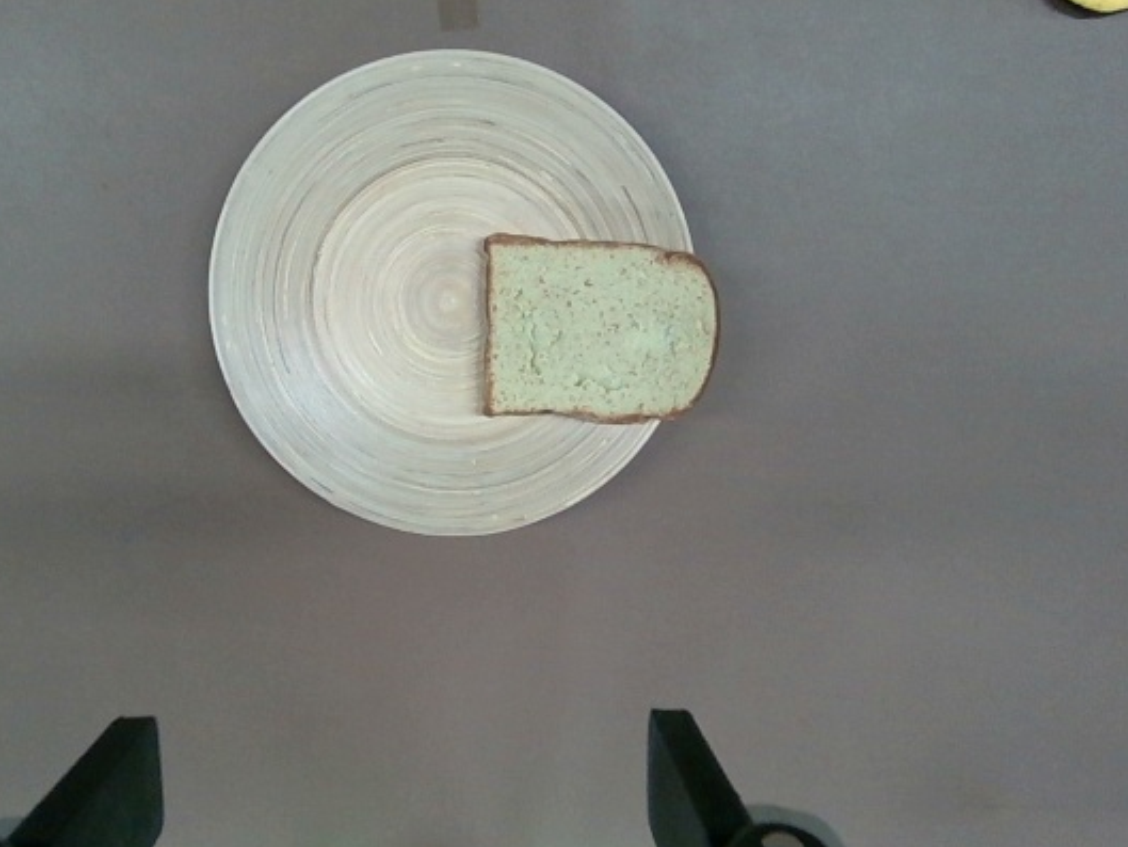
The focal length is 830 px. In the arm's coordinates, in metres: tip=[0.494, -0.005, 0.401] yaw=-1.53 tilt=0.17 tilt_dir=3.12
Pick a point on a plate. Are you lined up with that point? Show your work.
Plate: pixel (361, 210)
Going straight down, the gripper lands at: (450, 357)
Gap right in the image ~ -0.055 m
Gap up in the image ~ 0.096 m
Image right, in the arm's axes = (cos(yaw), sin(yaw)) = (cos(-1.53), sin(-1.53)) = (0.041, -0.999)
Image up, in the arm's axes = (-sin(yaw), cos(yaw)) = (0.999, 0.041)
Move = gap right * image right + gap up * image up = -0.055 * (0.041, -0.999) + 0.096 * (0.999, 0.041) = (0.094, 0.059) m
Target = tip + move = (0.494, -0.005) + (0.094, 0.059) = (0.588, 0.054) m
Distance to move = sqrt(0.094**2 + 0.059**2) = 0.111 m
Lined up (within 0.02 m)? 0.111 >= 0.02, so no
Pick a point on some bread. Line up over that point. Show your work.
Bread: pixel (604, 331)
Going straight down, the gripper lands at: (450, 357)
Gap right in the image ~ 0.096 m
Gap up in the image ~ 0.021 m
Image right, in the arm's axes = (cos(yaw), sin(yaw)) = (cos(-1.53), sin(-1.53)) = (0.041, -0.999)
Image up, in the arm's axes = (-sin(yaw), cos(yaw)) = (0.999, 0.041)
Move = gap right * image right + gap up * image up = 0.096 * (0.041, -0.999) + 0.021 * (0.999, 0.041) = (0.025, -0.095) m
Target = tip + move = (0.494, -0.005) + (0.025, -0.095) = (0.519, -0.100) m
Distance to move = sqrt(0.025**2 + (-0.095)**2) = 0.098 m
Already lined up (within 0.02 m)? 0.098 >= 0.02, so no
